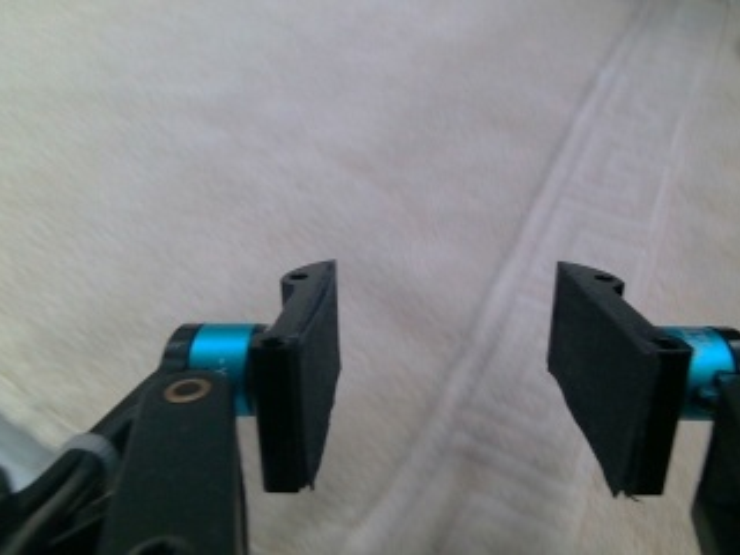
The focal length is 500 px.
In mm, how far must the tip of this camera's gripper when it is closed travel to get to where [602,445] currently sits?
45

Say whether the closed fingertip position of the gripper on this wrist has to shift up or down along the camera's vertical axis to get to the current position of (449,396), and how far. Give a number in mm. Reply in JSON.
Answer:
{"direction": "down", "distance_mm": 26}

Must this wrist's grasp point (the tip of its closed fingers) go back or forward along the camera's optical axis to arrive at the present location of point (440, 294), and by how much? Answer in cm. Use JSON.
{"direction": "forward", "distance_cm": 4.6}

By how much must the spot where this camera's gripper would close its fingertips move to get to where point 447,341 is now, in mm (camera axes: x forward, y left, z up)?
(37, -7, -12)

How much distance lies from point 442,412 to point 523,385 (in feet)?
0.084

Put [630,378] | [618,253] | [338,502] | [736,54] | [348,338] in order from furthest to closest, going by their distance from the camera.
[736,54] > [618,253] > [348,338] > [338,502] > [630,378]

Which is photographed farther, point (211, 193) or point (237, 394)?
point (211, 193)

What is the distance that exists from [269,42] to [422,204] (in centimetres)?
11.9

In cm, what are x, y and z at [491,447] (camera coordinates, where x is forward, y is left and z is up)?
(13.2, -3.3, -4.5)

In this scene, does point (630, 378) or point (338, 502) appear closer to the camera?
point (630, 378)

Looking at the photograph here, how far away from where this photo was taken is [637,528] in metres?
0.121

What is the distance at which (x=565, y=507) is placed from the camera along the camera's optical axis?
0.406 feet

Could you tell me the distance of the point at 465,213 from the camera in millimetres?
179

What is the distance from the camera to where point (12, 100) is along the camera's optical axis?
205 millimetres

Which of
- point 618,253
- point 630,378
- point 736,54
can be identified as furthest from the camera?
point 736,54

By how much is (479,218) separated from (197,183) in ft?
0.333

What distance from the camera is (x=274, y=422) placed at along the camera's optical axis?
7.4 cm

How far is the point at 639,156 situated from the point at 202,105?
18.1cm

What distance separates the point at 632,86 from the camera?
229 millimetres

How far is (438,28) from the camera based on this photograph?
24.9 centimetres

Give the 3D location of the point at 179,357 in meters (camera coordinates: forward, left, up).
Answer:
(0.080, 0.030, -0.013)

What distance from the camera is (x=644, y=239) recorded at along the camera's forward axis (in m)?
0.175

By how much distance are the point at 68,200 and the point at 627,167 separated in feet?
0.686

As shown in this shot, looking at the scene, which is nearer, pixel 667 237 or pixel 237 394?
pixel 237 394

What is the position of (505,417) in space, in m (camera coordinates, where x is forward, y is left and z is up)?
(0.137, -0.038, -0.039)

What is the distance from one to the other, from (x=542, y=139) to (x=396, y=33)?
95 millimetres

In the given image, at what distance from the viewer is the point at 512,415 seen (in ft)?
0.450
